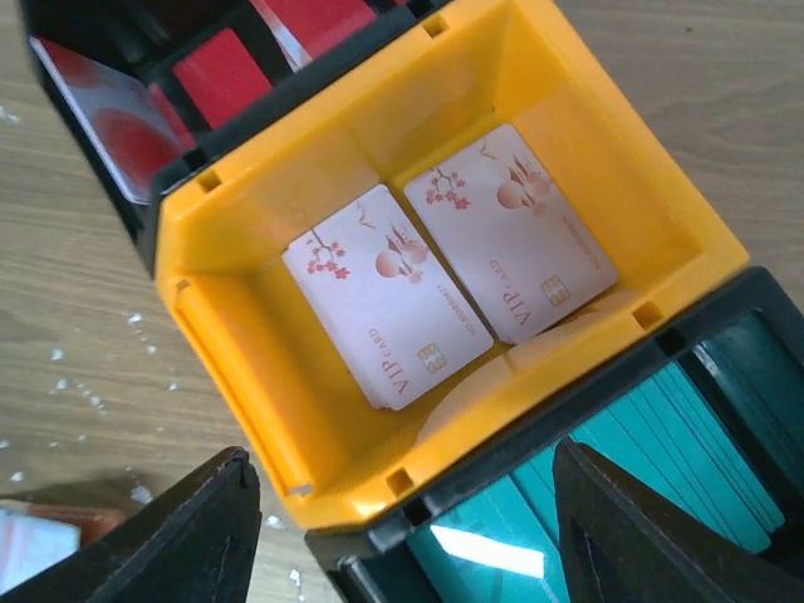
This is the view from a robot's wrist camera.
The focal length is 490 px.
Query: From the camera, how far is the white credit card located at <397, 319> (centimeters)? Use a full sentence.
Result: In this image, the depth of the white credit card located at <397, 319> is roughly 21.9cm.
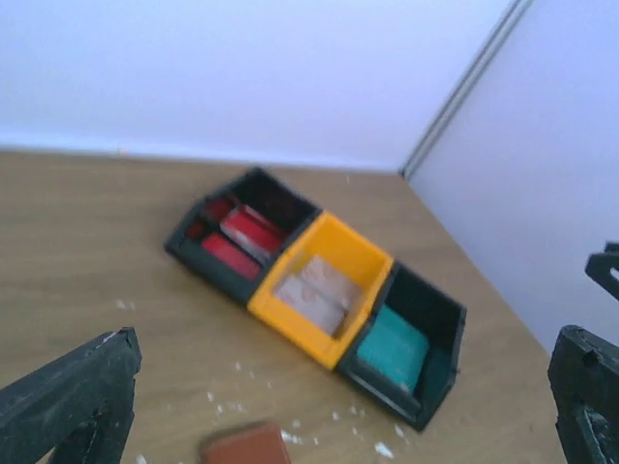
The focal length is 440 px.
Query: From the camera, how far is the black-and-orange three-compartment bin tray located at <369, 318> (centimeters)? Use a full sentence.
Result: In this image, the depth of the black-and-orange three-compartment bin tray located at <369, 318> is roughly 50.9cm.
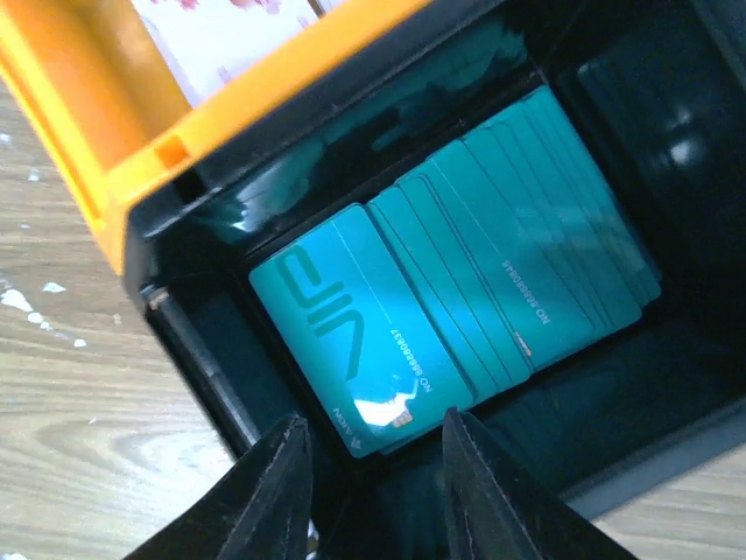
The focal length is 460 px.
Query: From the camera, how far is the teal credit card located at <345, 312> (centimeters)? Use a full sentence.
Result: In this image, the depth of the teal credit card located at <345, 312> is roughly 17.3cm.
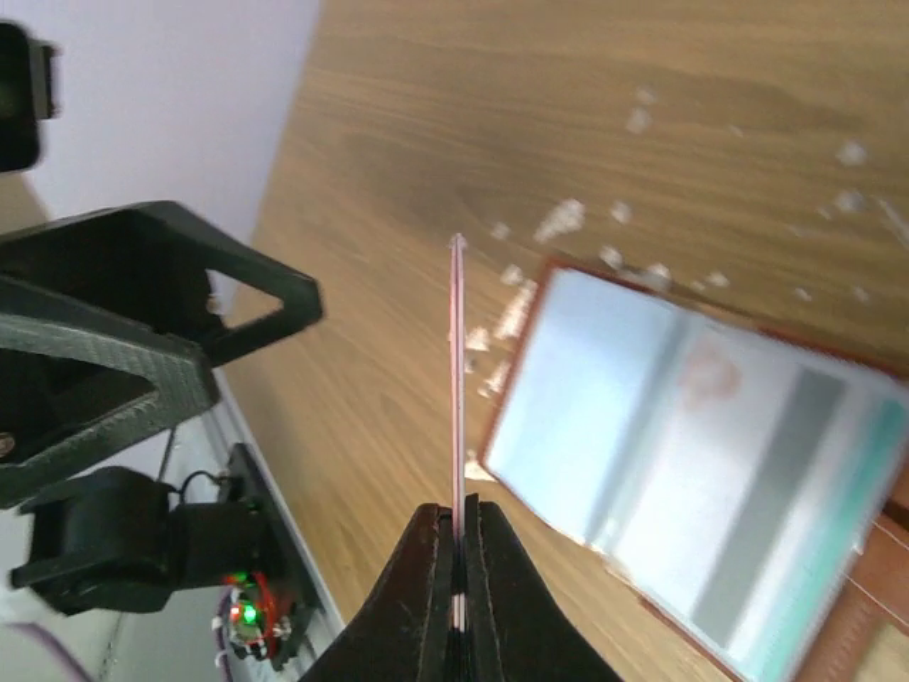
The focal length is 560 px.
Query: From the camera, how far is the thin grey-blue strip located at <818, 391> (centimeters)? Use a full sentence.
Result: In this image, the depth of the thin grey-blue strip located at <818, 391> is roughly 15.3cm.
